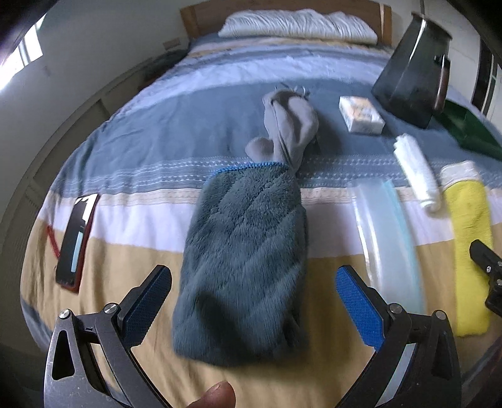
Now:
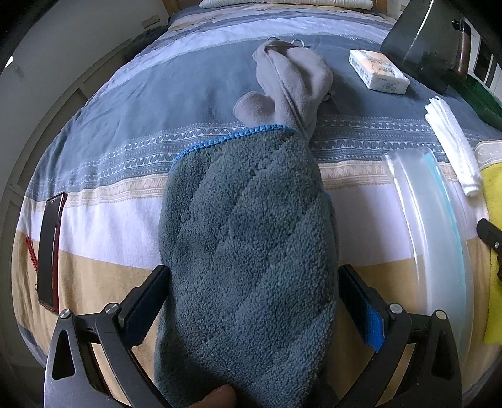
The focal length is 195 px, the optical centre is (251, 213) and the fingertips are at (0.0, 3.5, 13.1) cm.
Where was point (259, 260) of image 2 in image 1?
[261, 235]
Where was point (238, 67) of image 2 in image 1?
[251, 109]
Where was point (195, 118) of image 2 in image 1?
[217, 151]
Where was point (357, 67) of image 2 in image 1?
[344, 113]
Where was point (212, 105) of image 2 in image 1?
[229, 142]
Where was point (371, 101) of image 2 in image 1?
[349, 142]
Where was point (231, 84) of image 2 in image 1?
[244, 125]
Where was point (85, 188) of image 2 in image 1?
[122, 192]
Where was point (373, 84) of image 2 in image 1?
[353, 127]
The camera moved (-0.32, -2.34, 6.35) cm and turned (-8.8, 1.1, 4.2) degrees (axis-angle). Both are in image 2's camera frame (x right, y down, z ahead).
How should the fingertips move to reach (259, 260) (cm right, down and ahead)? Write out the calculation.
Same point in image 1: (261, 235)
Lens distortion: small
With the camera's turn undone = (261, 235) rotated by (8.8, -1.1, -4.2) degrees = (258, 204)
Parallax in y = 204 - 260 = -56 px
Pixels from centre = 204 - 213 = -9 px
Depth = (focal length * move down - pixels from centre * move ahead) / parallax = (195 * (-2.34) - (-9) * 6.35) / (-56) = (-456.3 - (-57.15)) / (-56) = -399.15 / (-56) = 7.1 cm
Right of the camera = (x - centre x) * depth / focal length = (259 - 251) * 7.1 / 195 = 0.3 cm
Down from the camera = (y - centre y) * depth / focal length = (260 - 213) * 7.1 / 195 = 1.7 cm
Offset = (right, down, depth) - fingertips = (0.3, 1.7, 7.1) - (0.0, 3.5, 13.1) = (0.3, -1.8, -6.0) cm
Between the fingers? no
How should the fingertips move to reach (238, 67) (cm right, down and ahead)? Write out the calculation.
Same point in image 1: (251, 109)
Lens distortion: too large to triangulate
Estimated depth ≈ 20.8 cm
Right of the camera ≈ -1.7 cm
Down from the camera ≈ -19.8 cm
Offset = (right, down, depth) - fingertips = (-1.7, -19.8, 20.8) - (0.0, 3.5, 13.1) = (-1.7, -23.3, 7.7) cm
Between the fingers? no
